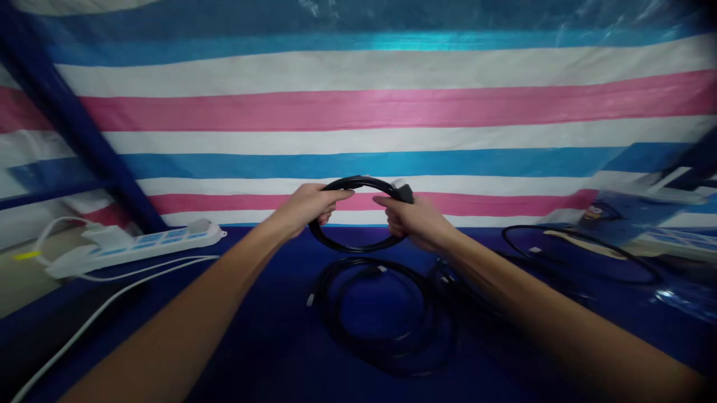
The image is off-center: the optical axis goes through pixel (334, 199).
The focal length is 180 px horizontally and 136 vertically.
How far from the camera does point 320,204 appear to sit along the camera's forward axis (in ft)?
0.636

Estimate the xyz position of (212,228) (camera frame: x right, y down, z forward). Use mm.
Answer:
(-276, 87, 398)

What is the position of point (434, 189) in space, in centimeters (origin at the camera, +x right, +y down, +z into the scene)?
(23.4, -3.3, 41.6)

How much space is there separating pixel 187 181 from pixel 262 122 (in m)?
0.273

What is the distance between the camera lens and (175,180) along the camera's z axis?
0.412 m

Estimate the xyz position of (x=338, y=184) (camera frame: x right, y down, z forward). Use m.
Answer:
(0.004, -0.025, 0.226)

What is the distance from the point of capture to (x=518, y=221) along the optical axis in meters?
0.465

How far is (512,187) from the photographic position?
1.284 feet

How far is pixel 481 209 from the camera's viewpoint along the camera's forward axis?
41.9cm

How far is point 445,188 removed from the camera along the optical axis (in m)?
0.413

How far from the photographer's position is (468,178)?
0.398m

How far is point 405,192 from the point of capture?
0.696 feet

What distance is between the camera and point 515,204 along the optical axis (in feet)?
1.345
